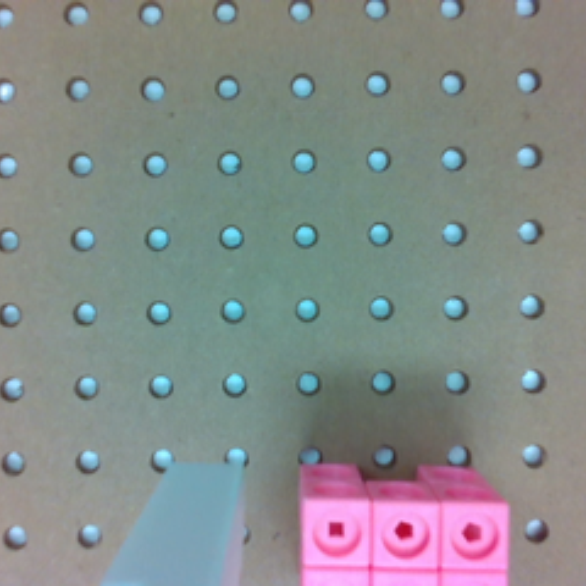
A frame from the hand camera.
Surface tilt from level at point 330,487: 90 degrees
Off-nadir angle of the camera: 1 degree
